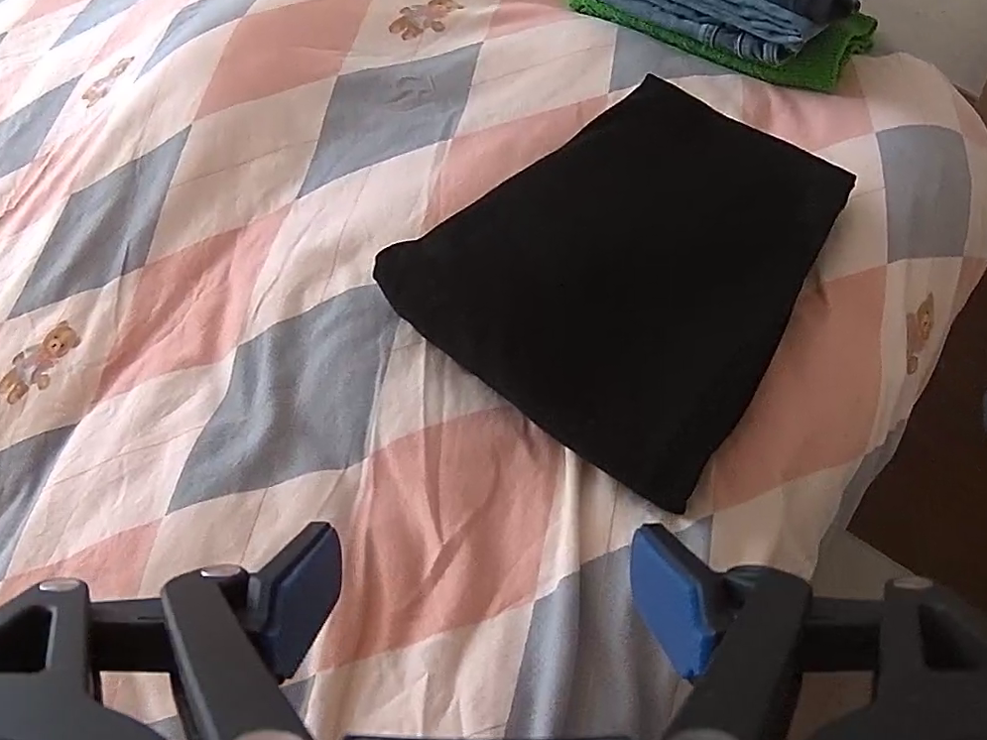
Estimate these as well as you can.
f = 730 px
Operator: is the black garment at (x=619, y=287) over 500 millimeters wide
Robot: No
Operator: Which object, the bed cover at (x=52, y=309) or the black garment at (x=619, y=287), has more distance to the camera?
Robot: The bed cover
